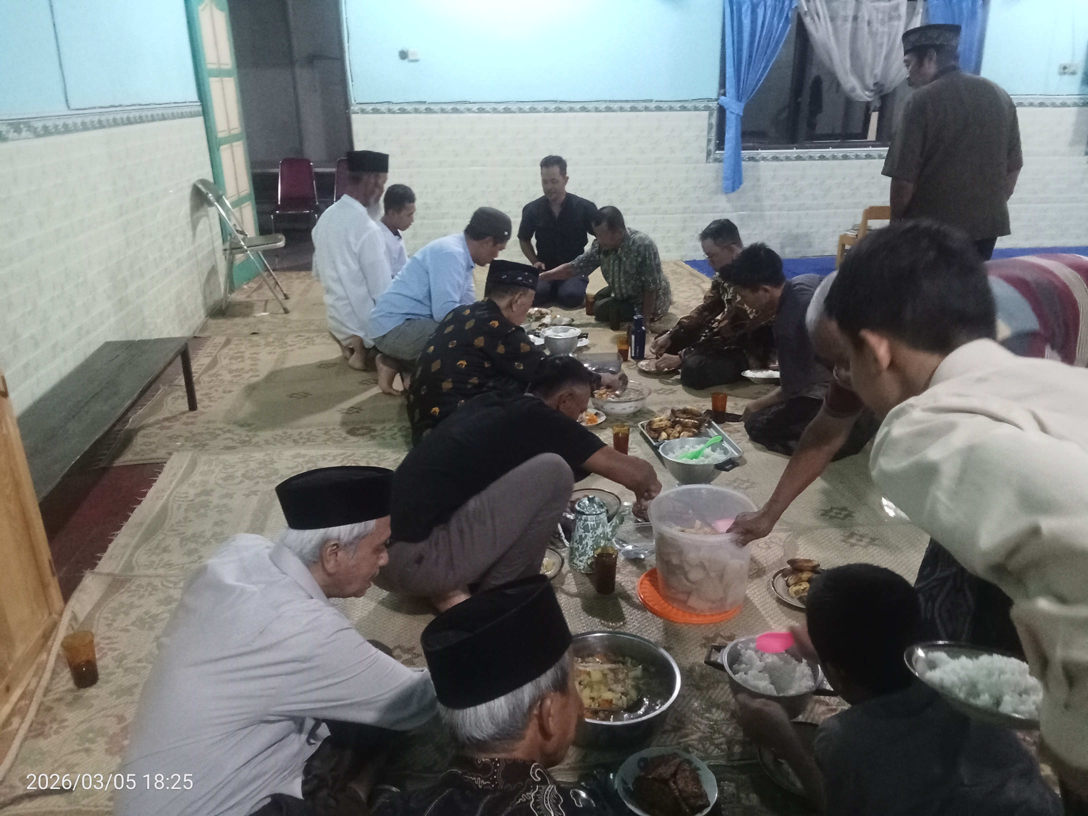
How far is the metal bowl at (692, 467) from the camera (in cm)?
313.6
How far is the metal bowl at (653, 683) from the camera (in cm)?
195.5
